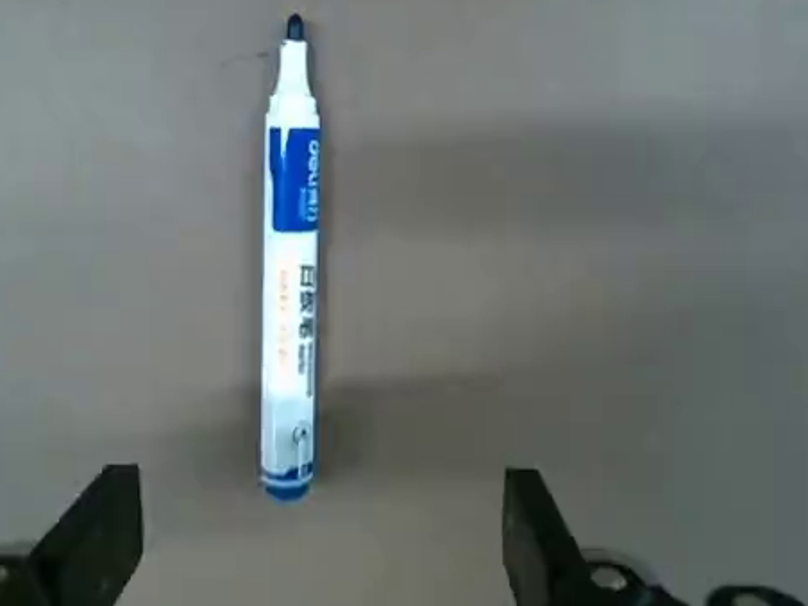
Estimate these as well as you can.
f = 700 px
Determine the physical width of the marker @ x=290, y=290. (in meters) Roughly 0.015 m.
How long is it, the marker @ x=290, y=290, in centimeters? Roughly 13.6 cm.
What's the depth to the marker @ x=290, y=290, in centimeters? Roughly 19.4 cm.
